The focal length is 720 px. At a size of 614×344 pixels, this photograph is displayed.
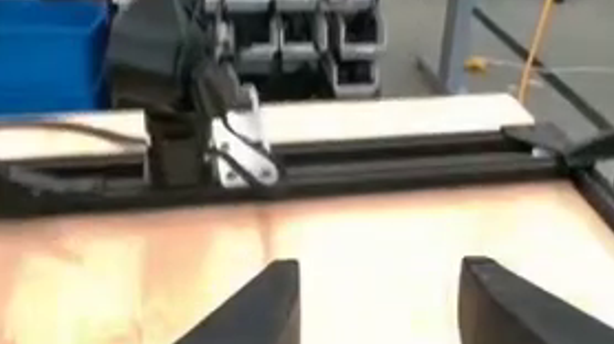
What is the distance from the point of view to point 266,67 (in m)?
2.23

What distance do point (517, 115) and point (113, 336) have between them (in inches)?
18.74

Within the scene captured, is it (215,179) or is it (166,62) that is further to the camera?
(215,179)

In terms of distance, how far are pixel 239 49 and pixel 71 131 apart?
151.2cm

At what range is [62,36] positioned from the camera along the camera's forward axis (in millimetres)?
2073

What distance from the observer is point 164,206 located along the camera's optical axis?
60.8 cm

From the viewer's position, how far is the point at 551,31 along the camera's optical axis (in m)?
3.30

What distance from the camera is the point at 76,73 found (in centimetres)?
211.8

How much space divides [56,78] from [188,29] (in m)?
1.71

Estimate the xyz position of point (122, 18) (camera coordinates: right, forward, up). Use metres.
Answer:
(-0.140, 0.538, 0.116)

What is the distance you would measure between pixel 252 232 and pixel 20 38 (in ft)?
5.63

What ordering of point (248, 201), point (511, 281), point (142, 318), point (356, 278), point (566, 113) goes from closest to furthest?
point (511, 281), point (142, 318), point (356, 278), point (248, 201), point (566, 113)

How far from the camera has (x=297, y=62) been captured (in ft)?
7.38

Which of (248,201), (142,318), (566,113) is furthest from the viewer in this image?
(566,113)

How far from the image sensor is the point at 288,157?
0.66 meters

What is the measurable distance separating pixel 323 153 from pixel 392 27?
8.717 ft

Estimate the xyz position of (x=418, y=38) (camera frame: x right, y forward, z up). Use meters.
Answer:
(0.485, 3.104, 0.584)

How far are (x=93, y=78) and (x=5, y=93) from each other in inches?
10.26

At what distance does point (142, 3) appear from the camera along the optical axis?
0.53m

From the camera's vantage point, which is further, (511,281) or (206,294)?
(206,294)

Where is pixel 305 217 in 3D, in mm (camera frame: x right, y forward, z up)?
(-1, 607, -38)

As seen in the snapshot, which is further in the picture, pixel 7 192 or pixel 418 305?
pixel 7 192

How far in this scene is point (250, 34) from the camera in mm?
2171
